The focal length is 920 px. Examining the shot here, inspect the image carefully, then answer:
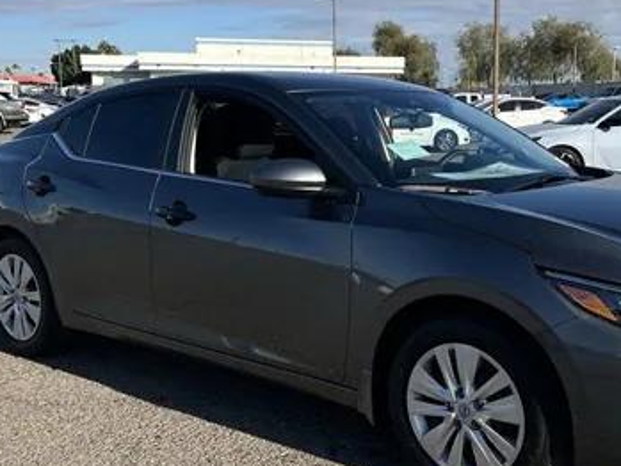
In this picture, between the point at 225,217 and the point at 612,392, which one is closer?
the point at 612,392

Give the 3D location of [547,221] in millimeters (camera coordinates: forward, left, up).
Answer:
(3360, -877, 43)

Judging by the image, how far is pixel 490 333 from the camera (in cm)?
328

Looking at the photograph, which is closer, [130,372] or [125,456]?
[125,456]

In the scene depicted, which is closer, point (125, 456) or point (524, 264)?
point (524, 264)

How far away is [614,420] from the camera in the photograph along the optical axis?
3020 millimetres

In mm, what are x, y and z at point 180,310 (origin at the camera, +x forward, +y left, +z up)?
(4455, 611, -367)

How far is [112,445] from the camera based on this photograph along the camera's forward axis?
4.23 metres

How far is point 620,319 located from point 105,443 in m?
2.40

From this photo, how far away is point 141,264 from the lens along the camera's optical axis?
15.2ft

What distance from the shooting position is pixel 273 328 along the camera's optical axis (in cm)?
401

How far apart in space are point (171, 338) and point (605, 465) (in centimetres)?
224

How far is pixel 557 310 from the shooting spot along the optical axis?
3.11m

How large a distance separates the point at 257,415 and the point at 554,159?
1989mm

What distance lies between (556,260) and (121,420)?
7.73 feet

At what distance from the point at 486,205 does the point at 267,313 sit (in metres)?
1.09

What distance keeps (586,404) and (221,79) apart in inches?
98.5

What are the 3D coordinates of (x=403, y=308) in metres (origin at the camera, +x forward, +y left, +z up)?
(3.52, -0.36, -0.29)

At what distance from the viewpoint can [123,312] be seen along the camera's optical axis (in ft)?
15.8

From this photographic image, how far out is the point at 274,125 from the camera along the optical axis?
4.36m

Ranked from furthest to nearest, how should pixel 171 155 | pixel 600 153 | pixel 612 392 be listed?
pixel 600 153, pixel 171 155, pixel 612 392

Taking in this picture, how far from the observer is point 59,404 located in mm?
4781

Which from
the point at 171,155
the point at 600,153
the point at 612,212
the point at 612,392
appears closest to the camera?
the point at 612,392
